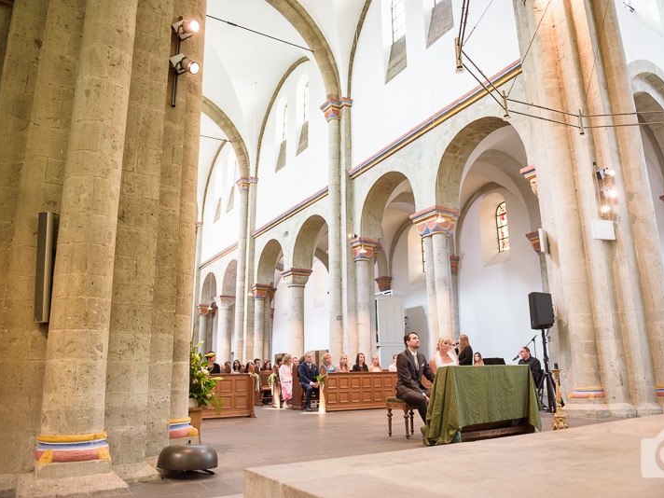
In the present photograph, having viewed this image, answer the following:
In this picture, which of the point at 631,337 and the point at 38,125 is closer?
the point at 38,125

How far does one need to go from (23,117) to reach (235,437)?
478 cm

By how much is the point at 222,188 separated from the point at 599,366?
2122 centimetres

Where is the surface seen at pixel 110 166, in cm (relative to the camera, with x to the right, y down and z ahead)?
(-185, -69, 430)

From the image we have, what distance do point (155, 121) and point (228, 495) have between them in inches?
135

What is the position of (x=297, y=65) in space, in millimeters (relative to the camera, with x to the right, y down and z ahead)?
(-1293, -6969, 19474)

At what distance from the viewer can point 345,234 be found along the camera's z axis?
15.3 m

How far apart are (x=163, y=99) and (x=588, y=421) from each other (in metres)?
7.11

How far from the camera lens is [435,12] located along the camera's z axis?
43.4ft

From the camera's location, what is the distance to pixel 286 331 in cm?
2499

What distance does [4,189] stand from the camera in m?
4.45

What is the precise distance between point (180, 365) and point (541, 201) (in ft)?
23.0

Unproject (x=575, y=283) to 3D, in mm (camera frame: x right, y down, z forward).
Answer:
(3978, 570, 8286)

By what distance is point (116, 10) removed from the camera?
456cm

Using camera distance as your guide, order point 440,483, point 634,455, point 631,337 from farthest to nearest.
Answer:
point 631,337 → point 634,455 → point 440,483

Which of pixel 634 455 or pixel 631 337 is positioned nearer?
pixel 634 455

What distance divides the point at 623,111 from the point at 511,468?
329 inches

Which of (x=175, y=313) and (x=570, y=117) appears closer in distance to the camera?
(x=175, y=313)

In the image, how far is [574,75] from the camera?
8.92 meters

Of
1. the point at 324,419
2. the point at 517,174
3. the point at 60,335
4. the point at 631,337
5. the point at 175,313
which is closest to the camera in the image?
the point at 60,335

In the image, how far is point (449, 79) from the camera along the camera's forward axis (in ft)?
40.0

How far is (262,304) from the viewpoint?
2014 cm

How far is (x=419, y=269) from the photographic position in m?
19.6
